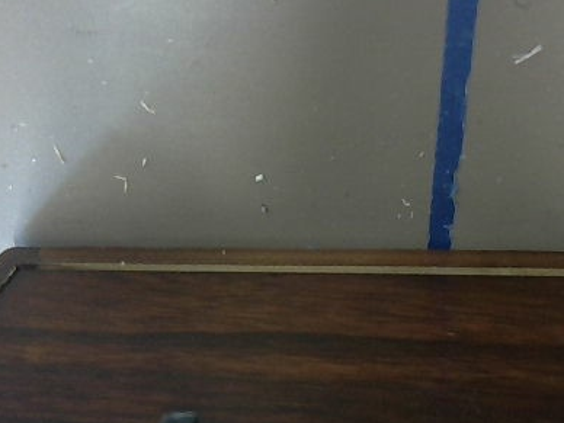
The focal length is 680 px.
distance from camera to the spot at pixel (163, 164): 10.6 inches
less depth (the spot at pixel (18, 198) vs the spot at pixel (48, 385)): The spot at pixel (48, 385)
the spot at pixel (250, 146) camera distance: 10.2 inches
